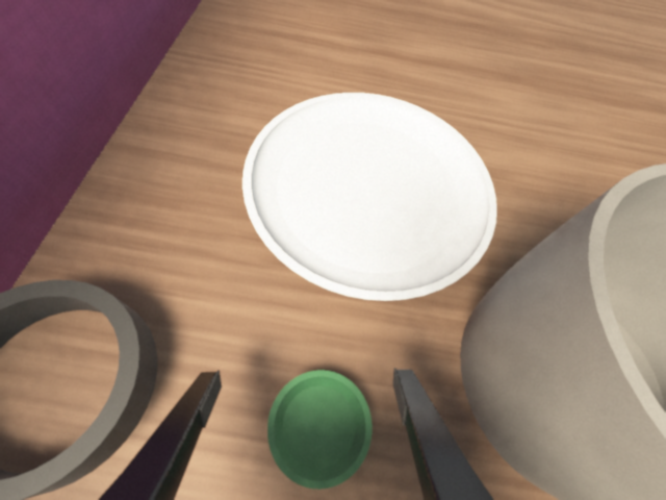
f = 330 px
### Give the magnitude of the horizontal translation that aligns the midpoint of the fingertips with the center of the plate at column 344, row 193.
139mm.

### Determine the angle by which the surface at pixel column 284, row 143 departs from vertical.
70°.

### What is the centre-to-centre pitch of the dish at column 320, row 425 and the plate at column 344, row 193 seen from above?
155mm.

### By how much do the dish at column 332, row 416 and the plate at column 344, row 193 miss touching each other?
42mm.

